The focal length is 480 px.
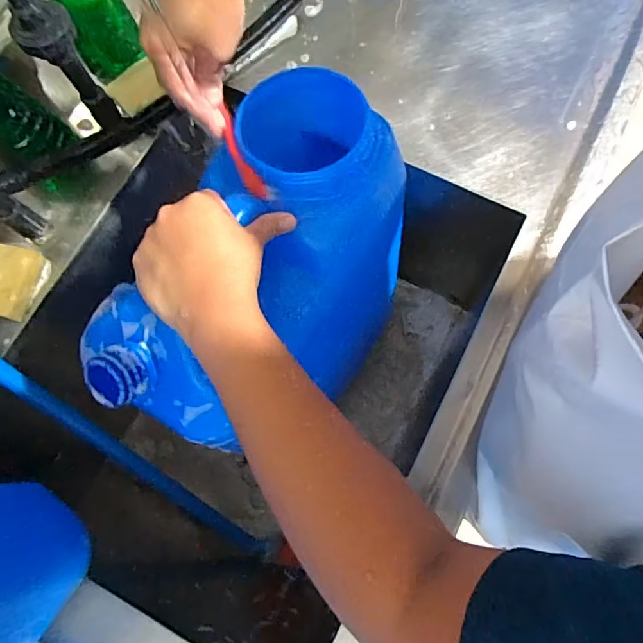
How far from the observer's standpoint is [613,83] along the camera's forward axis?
532 mm

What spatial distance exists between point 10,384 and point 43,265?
0.423 feet

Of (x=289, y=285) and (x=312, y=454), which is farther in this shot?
(x=289, y=285)

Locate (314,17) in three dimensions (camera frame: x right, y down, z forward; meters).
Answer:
(-0.007, -0.385, 0.600)

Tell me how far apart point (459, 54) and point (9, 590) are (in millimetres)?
711

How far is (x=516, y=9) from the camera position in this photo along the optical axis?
1.898 feet

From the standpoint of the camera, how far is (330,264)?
0.41m

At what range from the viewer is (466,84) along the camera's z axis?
21.96 inches

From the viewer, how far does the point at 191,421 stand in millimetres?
363

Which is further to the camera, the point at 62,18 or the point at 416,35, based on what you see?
the point at 416,35

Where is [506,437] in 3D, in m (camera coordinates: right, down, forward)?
(0.129, 0.081, 0.324)

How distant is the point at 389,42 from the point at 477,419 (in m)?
0.46

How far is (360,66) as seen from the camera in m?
0.57

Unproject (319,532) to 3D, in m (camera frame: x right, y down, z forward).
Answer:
(-0.001, 0.112, 0.255)

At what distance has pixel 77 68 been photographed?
496mm

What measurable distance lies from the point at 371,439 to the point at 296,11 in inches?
24.54

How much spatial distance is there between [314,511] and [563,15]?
0.65 metres

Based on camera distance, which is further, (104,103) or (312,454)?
(104,103)

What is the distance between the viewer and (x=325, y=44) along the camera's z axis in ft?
1.91

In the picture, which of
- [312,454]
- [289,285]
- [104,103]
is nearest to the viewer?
[312,454]

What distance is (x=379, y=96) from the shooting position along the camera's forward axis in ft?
1.83

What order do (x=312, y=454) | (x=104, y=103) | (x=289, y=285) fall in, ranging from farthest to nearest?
(x=104, y=103)
(x=289, y=285)
(x=312, y=454)

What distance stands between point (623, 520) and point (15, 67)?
0.70m
